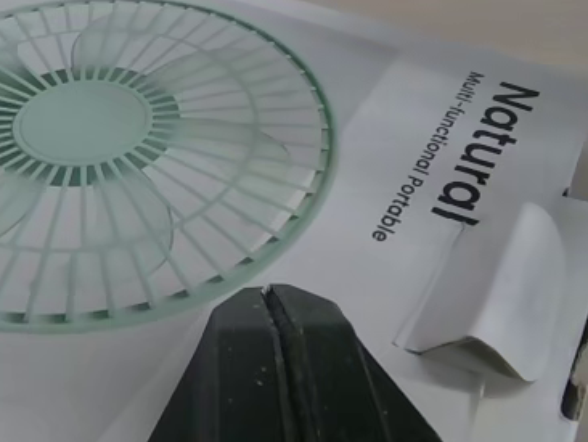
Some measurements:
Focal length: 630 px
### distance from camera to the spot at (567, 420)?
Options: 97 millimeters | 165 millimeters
97 millimeters

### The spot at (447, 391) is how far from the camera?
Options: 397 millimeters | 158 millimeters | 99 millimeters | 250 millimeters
99 millimeters

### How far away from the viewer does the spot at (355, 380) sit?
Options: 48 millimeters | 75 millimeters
75 millimeters

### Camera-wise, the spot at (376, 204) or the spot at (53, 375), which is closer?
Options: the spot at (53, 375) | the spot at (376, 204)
the spot at (53, 375)

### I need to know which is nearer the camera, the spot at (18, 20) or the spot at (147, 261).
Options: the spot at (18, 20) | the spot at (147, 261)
the spot at (147, 261)

